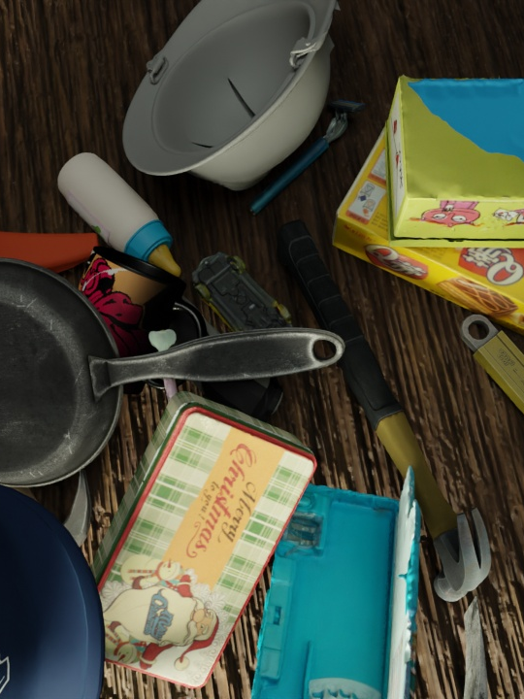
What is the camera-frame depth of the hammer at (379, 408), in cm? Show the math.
Edges: (300, 220), (471, 590)
Physical span parallel to the image plane ~ 32.8 cm
Span in the image = sqrt((471 - 300)**2 + (590 - 220)**2) = 408 px
Focal length ~ 890 px
Distance = focal length * physical span / span in the image = 890 * 32.8 / 408 = 71.5 cm
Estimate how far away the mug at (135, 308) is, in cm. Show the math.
Edges: (85, 267), (187, 315)
Physical span parallel to the image plane ~ 9.3 cm
Span in the image = sqrt((187 - 85)**2 + (315 - 267)**2) = 113 px
Distance = focal length * physical span / span in the image = 890 * 9.3 / 113 = 73.2 cm
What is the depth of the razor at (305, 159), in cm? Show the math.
Edges: (346, 100), (258, 213)
Physical span parallel to the image plane ~ 13.3 cm
Span in the image = sqrt((346 - 258)**2 + (213 - 100)**2) = 143 px
Distance = focal length * physical span / span in the image = 890 * 13.3 / 143 = 82.8 cm
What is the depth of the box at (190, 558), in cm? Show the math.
Edges: (250, 416), (124, 667)
Physical span parallel to the image plane ~ 20.7 cm
Span in the image = sqrt((250 - 124)**2 + (667 - 416)**2) = 281 px
Distance = focal length * physical span / span in the image = 890 * 20.7 / 281 = 65.6 cm
